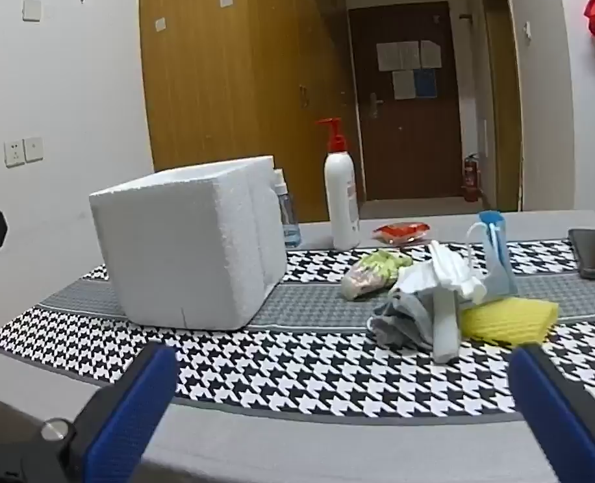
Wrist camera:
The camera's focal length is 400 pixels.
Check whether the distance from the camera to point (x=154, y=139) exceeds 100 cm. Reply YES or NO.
YES

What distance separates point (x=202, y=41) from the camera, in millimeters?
1604 mm

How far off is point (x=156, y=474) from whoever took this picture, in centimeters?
24.1 cm

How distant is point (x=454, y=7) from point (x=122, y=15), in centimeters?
323.7 cm

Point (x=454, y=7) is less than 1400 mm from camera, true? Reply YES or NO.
NO

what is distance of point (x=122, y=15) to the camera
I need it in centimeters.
153.2 cm

